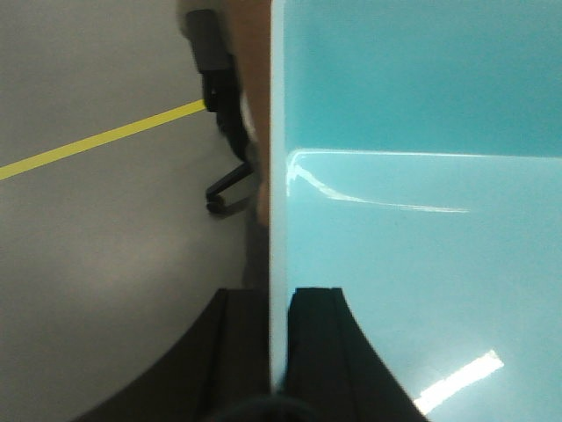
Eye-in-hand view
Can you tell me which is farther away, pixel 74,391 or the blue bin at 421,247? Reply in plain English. The more distant is pixel 74,391.
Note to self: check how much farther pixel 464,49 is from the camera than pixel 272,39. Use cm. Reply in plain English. Pixel 464,49 sits 5.7 centimetres further back.
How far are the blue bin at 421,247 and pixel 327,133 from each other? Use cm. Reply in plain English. Approximately 7.7 centimetres.
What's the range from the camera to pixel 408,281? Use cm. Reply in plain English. That's 21.0 centimetres.
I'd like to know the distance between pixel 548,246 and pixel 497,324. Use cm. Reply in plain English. Estimated: 4.8 centimetres.
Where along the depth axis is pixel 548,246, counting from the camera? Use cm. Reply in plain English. Depth: 21.3 centimetres.
